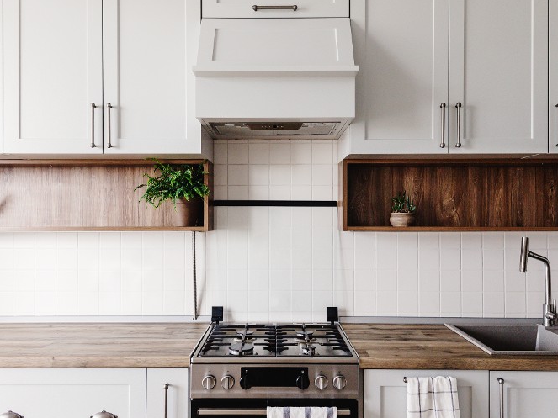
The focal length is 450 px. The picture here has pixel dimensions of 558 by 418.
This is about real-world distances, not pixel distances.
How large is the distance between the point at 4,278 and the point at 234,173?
4.20 ft

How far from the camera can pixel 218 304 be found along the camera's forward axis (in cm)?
228

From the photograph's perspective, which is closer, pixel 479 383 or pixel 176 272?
pixel 479 383

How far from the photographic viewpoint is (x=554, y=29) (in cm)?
193

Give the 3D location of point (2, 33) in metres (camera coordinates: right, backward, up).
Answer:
(-1.18, -1.93, 0.75)

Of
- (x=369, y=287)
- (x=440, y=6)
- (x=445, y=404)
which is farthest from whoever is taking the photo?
(x=369, y=287)

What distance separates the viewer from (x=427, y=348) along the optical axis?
1800mm

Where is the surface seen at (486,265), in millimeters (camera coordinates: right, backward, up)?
(1044, -2272, -285)

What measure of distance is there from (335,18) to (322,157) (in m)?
0.66

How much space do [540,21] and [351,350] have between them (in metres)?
1.59

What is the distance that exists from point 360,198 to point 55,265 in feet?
5.18

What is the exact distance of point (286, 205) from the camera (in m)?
2.29

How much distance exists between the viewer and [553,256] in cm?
227

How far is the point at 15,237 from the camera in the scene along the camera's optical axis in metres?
2.27

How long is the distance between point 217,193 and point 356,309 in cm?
92

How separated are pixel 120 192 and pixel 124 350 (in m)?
0.84

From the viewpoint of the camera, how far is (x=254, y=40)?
6.09 ft

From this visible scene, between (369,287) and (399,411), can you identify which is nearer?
(399,411)

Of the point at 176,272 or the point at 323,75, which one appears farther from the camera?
the point at 176,272

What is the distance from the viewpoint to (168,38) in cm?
193

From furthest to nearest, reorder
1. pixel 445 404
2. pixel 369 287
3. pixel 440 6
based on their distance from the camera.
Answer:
pixel 369 287, pixel 440 6, pixel 445 404

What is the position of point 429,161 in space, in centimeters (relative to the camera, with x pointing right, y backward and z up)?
(73, -220, 23)

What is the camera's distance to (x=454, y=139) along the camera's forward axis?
6.29ft
